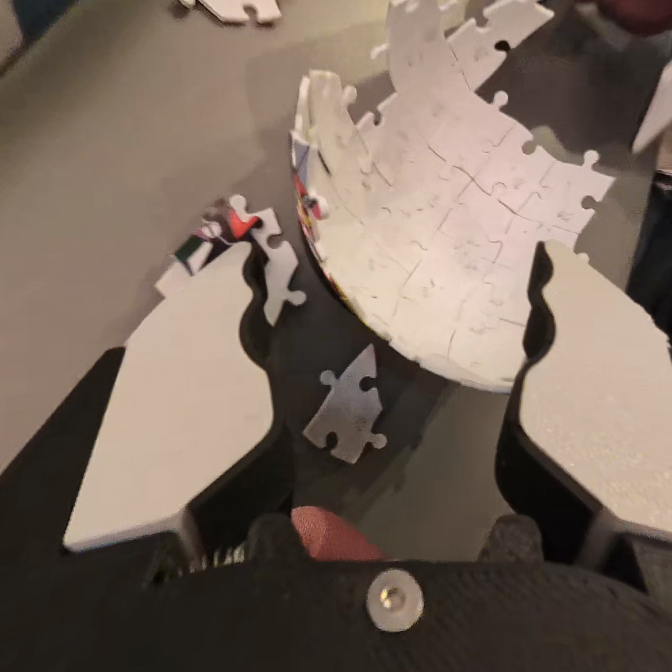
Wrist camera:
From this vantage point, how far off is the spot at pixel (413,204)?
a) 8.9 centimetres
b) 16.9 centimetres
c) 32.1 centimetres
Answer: b
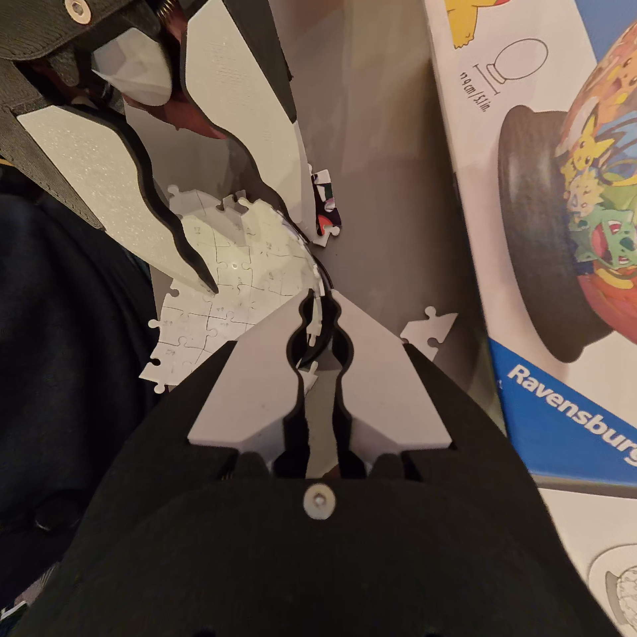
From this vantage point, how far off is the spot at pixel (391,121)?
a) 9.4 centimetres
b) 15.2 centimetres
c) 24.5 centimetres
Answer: b
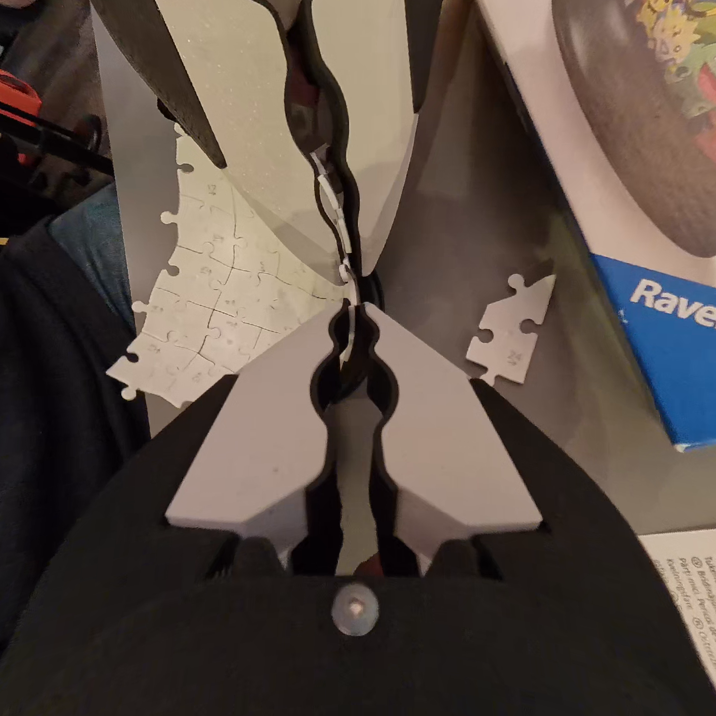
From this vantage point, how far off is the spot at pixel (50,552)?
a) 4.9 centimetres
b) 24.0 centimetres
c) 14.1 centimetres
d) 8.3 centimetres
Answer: b
